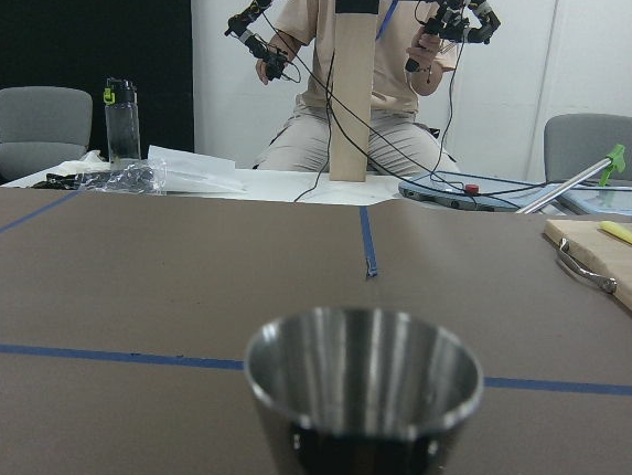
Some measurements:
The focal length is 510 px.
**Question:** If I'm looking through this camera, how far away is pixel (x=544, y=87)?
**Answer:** About 2.50 meters.

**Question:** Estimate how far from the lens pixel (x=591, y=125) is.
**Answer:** About 1.97 meters.

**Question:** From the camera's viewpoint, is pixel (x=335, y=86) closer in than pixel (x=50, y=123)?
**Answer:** Yes.

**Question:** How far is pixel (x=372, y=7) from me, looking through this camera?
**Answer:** About 1.18 meters.

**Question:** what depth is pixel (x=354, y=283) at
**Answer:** About 0.46 meters.

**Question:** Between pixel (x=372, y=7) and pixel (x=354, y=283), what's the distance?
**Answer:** About 0.92 meters.

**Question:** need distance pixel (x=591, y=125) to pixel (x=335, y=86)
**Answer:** About 1.24 meters.

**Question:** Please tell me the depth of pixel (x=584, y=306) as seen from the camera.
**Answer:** About 0.44 meters.

